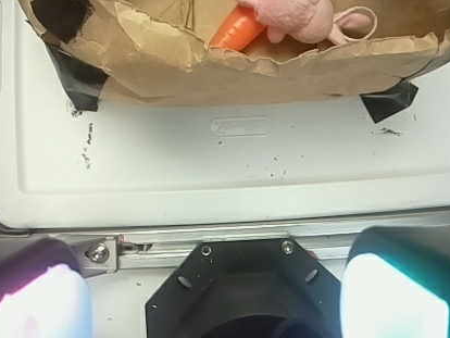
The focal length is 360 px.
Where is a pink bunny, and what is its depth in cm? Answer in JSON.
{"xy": [292, 5], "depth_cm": 23.5}
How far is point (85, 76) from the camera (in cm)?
21.0
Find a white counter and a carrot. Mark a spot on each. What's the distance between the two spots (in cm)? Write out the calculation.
White counter: at (251, 162), depth ≈ 27.7 cm
Carrot: at (238, 30), depth ≈ 26.4 cm
Gap in the image plane ≈ 9.8 cm
Depth gap = 27.7 - 26.4 = 1.3 cm
Straight-line distance = sqrt(gap in the image plane^2 + depth gap^2) = sqrt(9.8^2 + 1.3^2) = 9.9 cm
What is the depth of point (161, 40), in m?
0.158
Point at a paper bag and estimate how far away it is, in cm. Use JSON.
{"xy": [142, 64], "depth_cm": 16.5}
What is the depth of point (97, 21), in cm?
16.3
